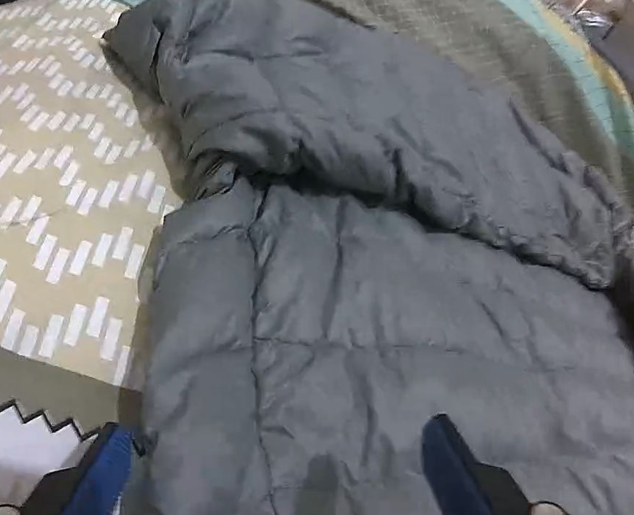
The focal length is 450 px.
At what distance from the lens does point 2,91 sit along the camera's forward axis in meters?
0.184

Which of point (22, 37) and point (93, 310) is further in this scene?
point (22, 37)

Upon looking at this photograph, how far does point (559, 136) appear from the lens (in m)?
0.592

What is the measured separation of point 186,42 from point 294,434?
195 millimetres

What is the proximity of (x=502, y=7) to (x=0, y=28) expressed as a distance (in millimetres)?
573

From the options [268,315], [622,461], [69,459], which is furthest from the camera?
[622,461]

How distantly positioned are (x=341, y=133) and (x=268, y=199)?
50mm

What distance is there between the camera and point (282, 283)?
0.190 meters

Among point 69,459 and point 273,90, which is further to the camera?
point 273,90

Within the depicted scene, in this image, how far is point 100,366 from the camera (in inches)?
5.61

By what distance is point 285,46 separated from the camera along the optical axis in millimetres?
248

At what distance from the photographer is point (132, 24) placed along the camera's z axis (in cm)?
22.5

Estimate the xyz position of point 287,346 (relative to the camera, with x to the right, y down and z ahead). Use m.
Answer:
(-0.011, 0.035, 0.174)

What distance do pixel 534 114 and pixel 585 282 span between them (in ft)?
1.029

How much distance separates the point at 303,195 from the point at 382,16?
337mm

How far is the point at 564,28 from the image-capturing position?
1.845 feet

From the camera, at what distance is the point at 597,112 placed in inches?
23.15

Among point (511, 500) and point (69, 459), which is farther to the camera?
point (69, 459)

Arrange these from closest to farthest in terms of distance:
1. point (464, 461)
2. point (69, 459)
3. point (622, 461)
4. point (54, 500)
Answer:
point (54, 500) → point (464, 461) → point (69, 459) → point (622, 461)

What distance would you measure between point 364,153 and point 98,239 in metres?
0.134

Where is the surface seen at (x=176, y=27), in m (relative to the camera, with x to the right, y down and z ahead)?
(-0.071, -0.125, 0.208)

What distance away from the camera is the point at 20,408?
0.119 meters

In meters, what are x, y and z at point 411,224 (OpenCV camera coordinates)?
(0.057, -0.020, 0.265)
